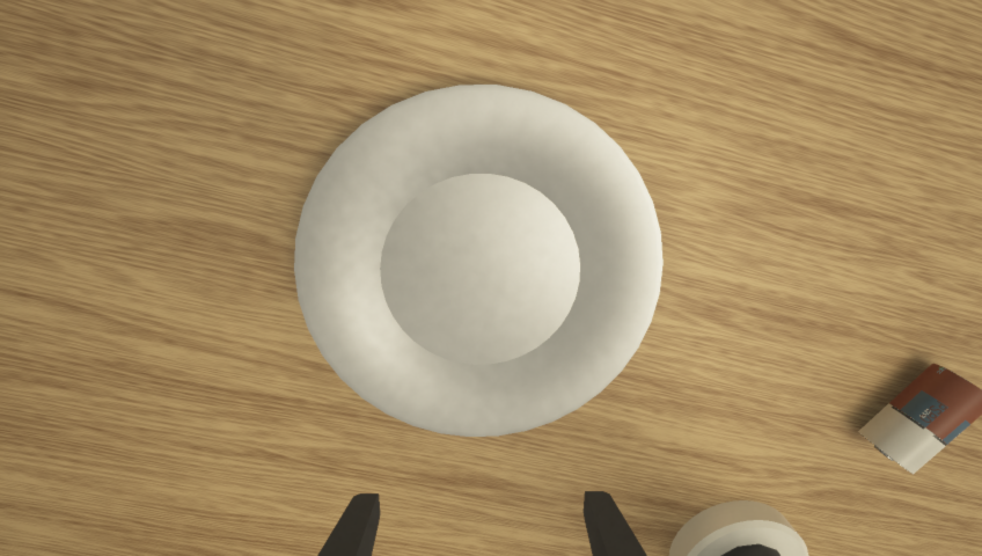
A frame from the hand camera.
Is the battery at (924, 417) leftward or rightward of the gripper? Answer in a sentence. Answer: Compared with the jaws, the battery at (924, 417) is off to the right.
Please estimate how far the battery at (924, 417) lies ahead of the gripper tips along its pointing axis. (Unit: metres) Answer in a sentence. Answer: Looking down the gripper's axis, the fingertips are behind the battery at (924, 417) by 0.143 metres.
Horizontal alignment with the surface at (926, 123) requires moving which way, left or right? Answer in a sentence. Answer: In the photo, the surface at (926, 123) is found to the right of the gripper.
Determine how far the end effector tips are from the plate at (478, 261). (Unit: metres) Answer in a sentence. Answer: The straight-line distance between the gripper tips and the plate at (478, 261) is 0.159 metres.
